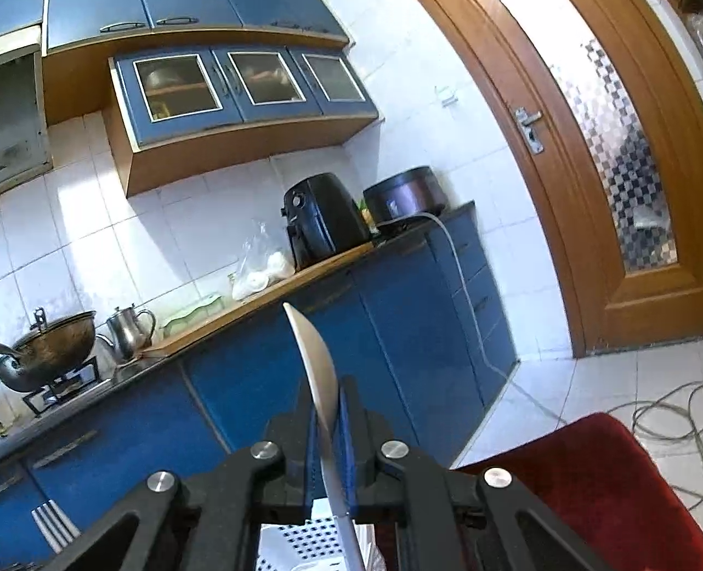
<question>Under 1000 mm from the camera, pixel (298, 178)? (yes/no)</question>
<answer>No.</answer>
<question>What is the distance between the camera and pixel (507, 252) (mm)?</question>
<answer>1317 mm.</answer>
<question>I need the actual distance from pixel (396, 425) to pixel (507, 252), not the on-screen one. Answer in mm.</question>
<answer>876 mm.</answer>
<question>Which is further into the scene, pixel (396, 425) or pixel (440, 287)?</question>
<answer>Pixel (440, 287).</answer>
